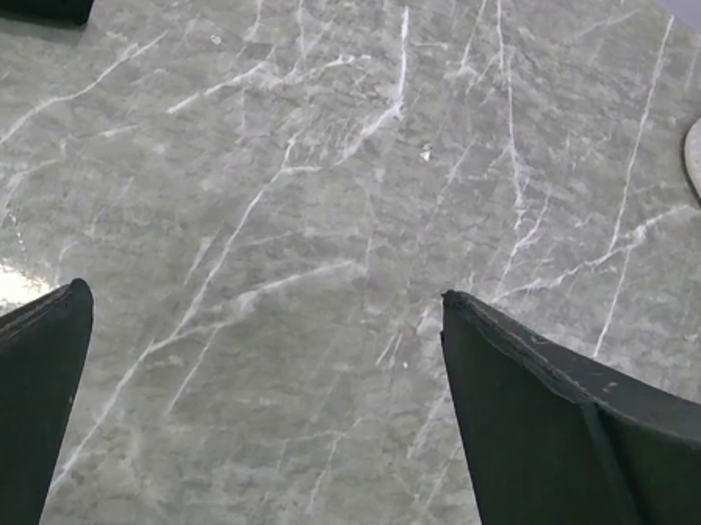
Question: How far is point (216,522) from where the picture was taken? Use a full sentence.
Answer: In camera coordinates, point (216,522) has a depth of 0.346 m.

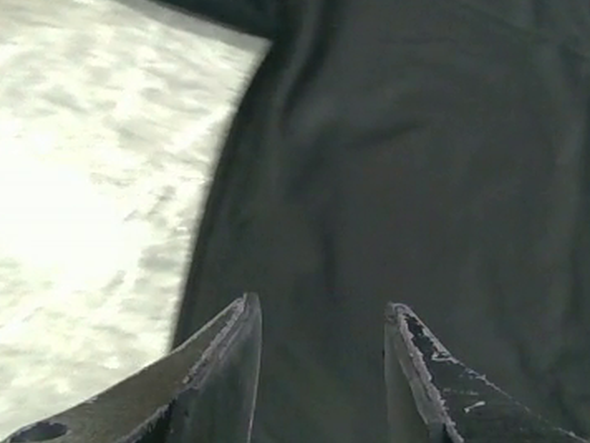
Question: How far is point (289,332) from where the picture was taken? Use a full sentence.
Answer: In camera coordinates, point (289,332) has a depth of 0.378 m.

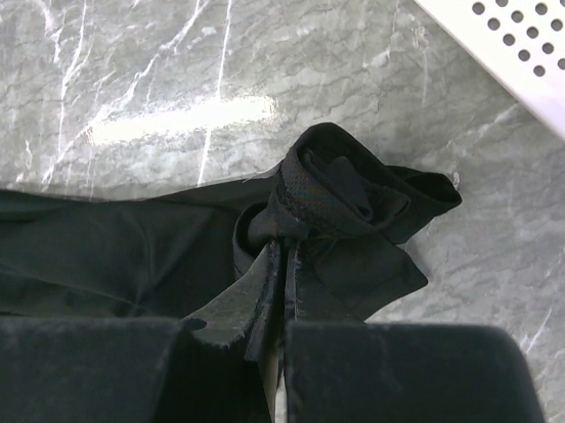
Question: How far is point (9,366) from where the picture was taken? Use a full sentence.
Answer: In camera coordinates, point (9,366) has a depth of 0.033 m.

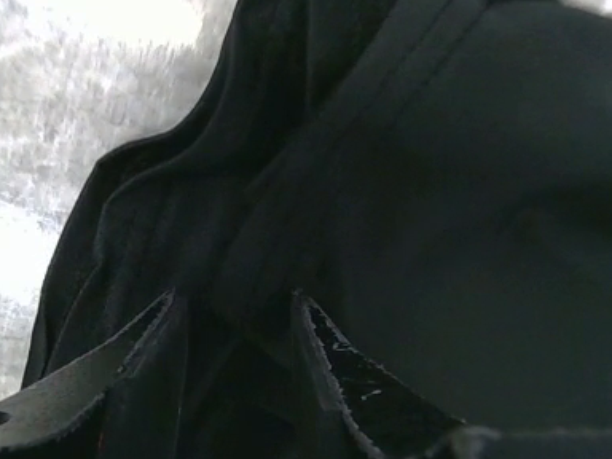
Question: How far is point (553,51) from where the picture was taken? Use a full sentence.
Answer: In camera coordinates, point (553,51) has a depth of 0.156 m.

